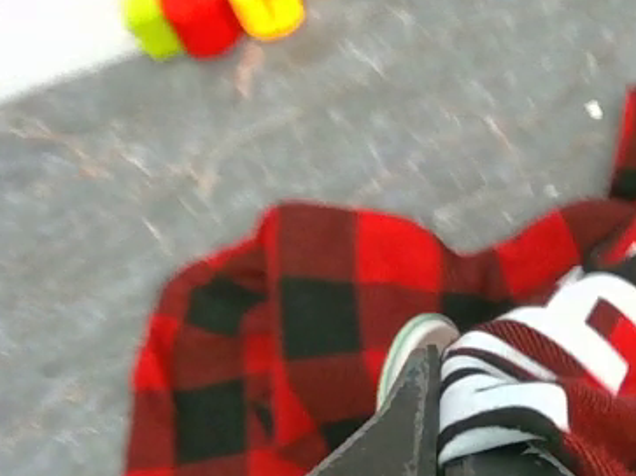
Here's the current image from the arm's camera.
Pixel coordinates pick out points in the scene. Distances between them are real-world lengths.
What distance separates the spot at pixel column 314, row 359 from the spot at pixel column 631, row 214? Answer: I'd say 16.1 cm.
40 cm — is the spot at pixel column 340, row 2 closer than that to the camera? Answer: No.
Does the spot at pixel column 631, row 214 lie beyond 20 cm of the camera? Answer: Yes.
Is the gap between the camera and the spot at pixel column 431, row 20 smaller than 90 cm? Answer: Yes.
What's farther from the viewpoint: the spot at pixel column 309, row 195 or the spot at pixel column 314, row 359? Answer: The spot at pixel column 309, row 195, I'd say.
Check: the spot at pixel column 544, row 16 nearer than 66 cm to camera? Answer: Yes.
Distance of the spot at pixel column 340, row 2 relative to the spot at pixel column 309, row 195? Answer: That's roughly 13.2 cm.
